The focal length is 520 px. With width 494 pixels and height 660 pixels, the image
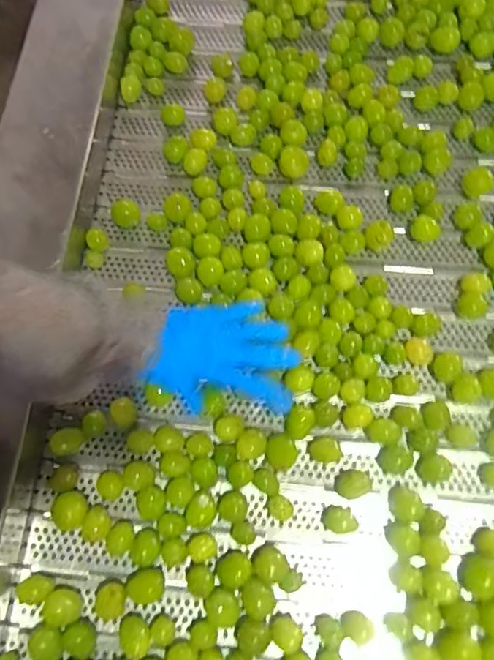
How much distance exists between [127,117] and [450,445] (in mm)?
578

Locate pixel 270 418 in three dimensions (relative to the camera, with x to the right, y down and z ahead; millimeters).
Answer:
(26, 96, 560)

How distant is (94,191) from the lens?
0.679 meters

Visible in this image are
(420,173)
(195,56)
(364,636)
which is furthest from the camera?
(195,56)

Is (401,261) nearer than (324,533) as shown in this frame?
No

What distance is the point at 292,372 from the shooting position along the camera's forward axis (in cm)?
56.1

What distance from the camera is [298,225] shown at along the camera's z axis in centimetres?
61.5

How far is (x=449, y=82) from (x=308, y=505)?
562 mm

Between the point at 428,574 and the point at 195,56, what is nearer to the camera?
the point at 428,574

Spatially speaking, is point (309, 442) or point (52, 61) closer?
point (309, 442)

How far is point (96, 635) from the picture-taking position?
49.7cm

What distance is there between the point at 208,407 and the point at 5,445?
0.222 metres

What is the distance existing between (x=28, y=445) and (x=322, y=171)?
47.3cm

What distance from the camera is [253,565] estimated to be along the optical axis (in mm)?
501

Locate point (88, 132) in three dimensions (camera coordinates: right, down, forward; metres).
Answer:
(-0.193, -0.240, 0.631)

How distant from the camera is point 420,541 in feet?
1.668

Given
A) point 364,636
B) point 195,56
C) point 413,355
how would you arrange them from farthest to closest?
point 195,56 → point 413,355 → point 364,636

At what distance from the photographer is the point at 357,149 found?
65.1 cm

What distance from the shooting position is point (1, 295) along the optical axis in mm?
401

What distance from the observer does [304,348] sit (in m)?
0.571

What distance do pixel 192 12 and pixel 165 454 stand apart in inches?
25.53

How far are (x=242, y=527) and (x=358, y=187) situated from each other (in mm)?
424

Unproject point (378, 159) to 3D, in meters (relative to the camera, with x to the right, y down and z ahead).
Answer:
(0.170, -0.221, 0.672)
